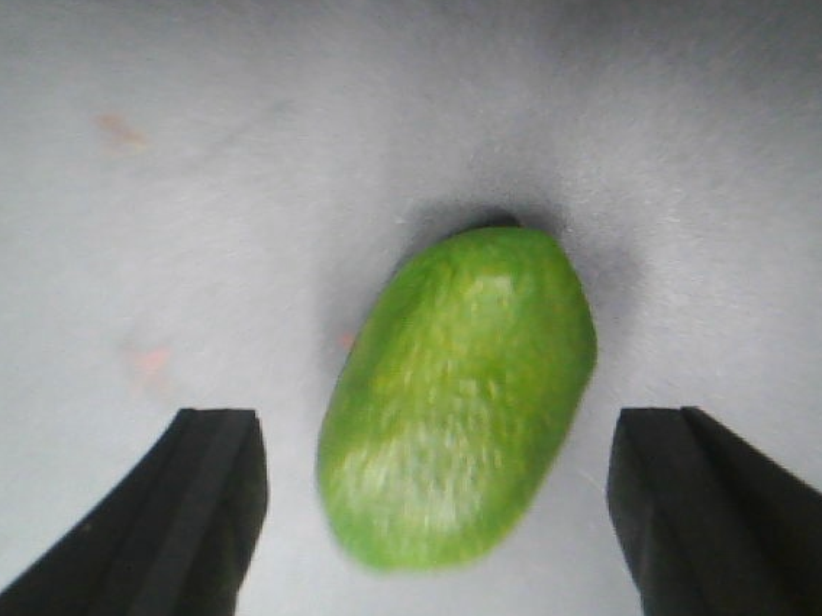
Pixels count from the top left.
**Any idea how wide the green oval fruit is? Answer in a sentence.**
From the image, the width of the green oval fruit is estimated at 5.0 cm.

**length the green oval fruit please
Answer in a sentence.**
The estimate for the length of the green oval fruit is 8.1 cm.

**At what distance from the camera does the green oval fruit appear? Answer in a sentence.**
By my estimate, the green oval fruit is 14.2 cm from the camera.

